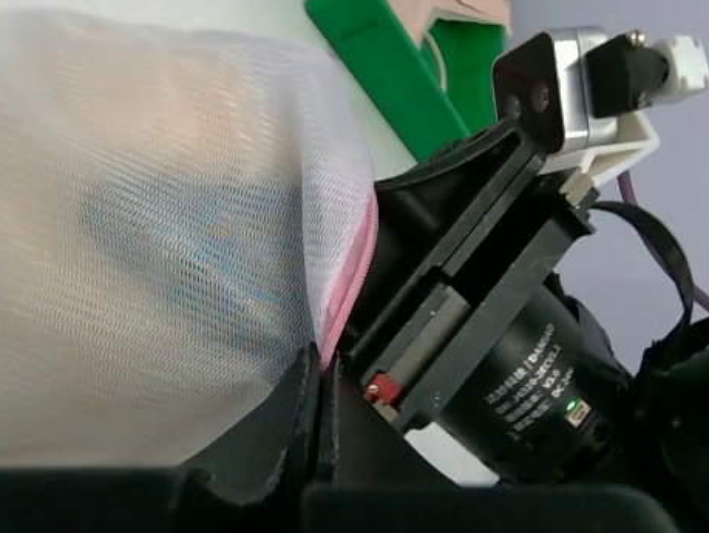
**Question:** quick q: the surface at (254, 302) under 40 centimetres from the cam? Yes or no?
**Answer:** Yes

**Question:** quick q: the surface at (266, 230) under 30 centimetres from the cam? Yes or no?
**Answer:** Yes

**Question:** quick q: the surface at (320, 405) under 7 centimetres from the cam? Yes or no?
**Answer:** No

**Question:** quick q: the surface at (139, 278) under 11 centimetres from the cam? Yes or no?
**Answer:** No

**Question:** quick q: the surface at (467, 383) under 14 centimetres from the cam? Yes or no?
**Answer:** No

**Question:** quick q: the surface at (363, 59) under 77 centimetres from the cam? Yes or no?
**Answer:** Yes

